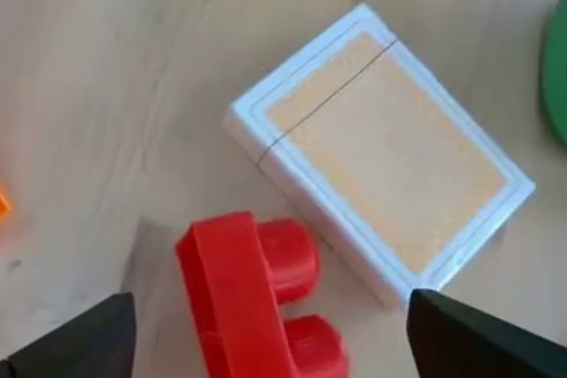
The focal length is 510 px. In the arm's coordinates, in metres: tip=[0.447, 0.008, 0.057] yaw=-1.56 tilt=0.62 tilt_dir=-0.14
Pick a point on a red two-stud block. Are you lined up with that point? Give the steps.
Red two-stud block: pixel (274, 360)
Where the gripper would land, going straight down: (261, 330)
Gap right in the image ≈ 0.004 m
Gap up in the image ≈ -0.008 m
Image right, in the arm's axes = (cos(yaw), sin(yaw)) = (cos(-1.56), sin(-1.56)) = (0.011, -1.000)
Image up, in the arm's axes = (-sin(yaw), cos(yaw)) = (1.000, 0.011)
Move = gap right · image right + gap up · image up = 0.004 · (0.011, -1.000) + (-0.008) · (1.000, 0.011) = (-0.008, -0.004) m
Target = tip + move = (0.447, 0.008) + (-0.008, -0.004) = (0.439, 0.004) m
Length of the move = √((-0.008)² + (-0.004)²) = 0.009 m
Lined up (within 0.02 m)? 0.009 < 0.02, so yes
